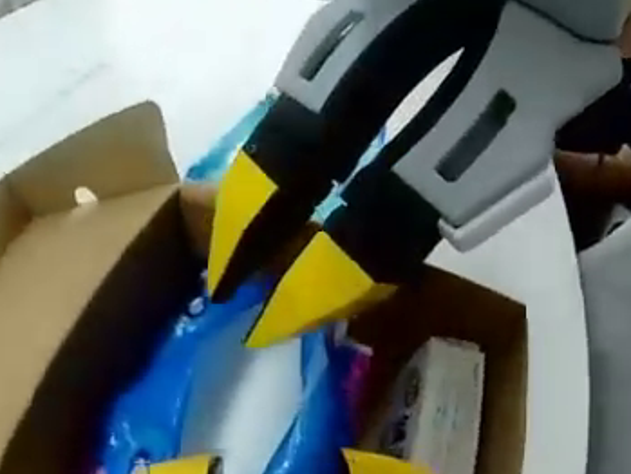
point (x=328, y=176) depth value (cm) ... 11.2
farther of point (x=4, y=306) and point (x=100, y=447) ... point (x=4, y=306)
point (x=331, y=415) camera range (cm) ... 12.8
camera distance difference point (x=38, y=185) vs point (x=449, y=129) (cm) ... 10.5
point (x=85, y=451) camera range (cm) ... 10.7
